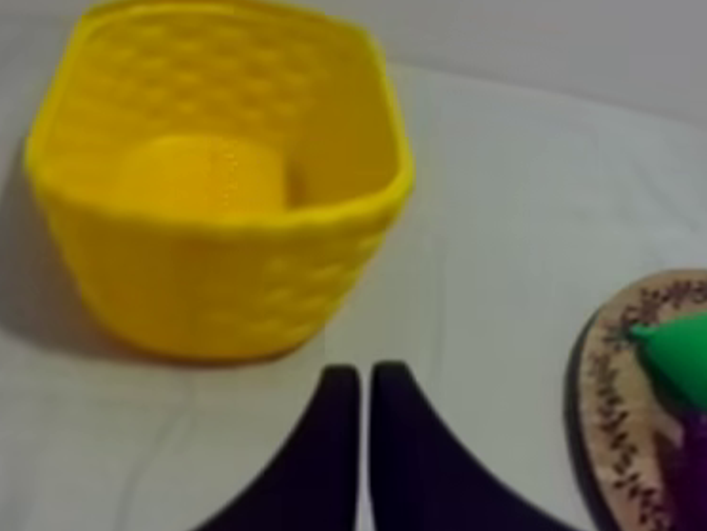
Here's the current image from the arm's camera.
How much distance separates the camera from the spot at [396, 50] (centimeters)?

About 70 centimeters from the camera.

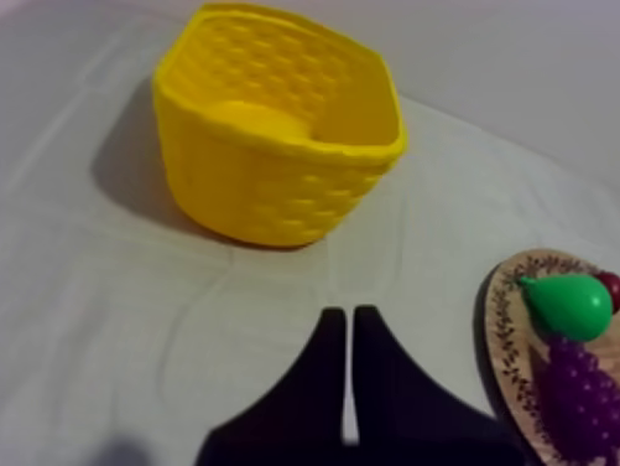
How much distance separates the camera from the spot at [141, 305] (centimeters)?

About 31 centimeters from the camera.

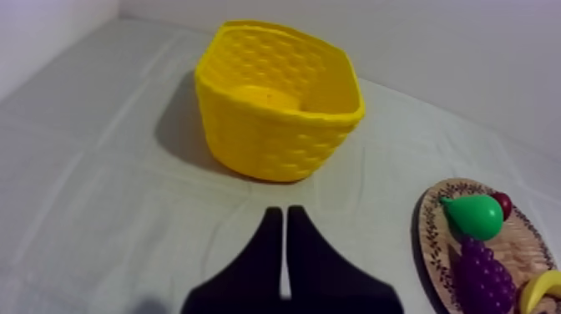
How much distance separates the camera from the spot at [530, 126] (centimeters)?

About 71 centimeters from the camera.

